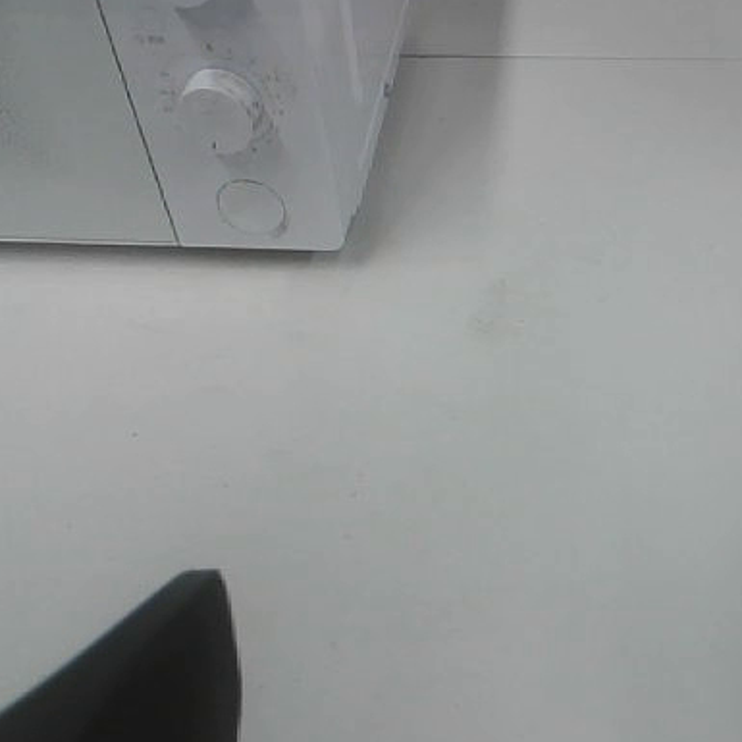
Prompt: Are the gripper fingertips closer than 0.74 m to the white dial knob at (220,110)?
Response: yes

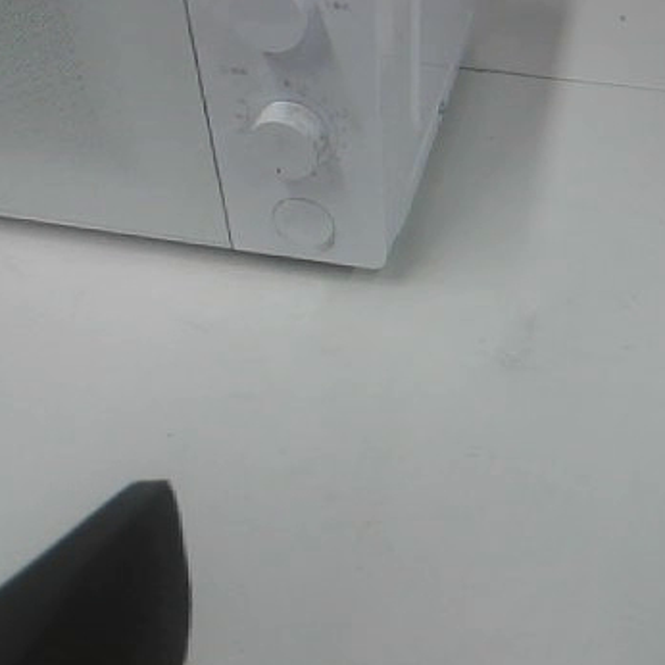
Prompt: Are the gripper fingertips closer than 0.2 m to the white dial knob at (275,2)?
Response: no

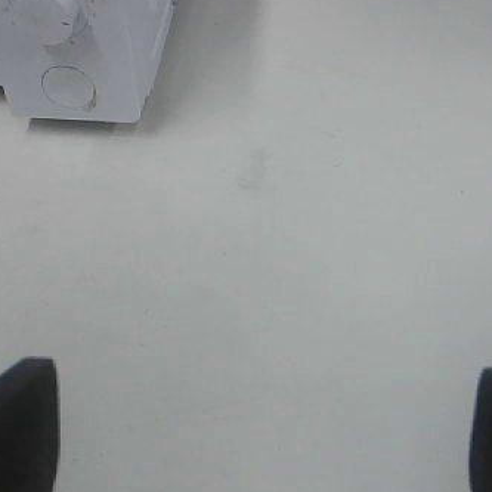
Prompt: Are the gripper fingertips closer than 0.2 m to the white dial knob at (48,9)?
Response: no

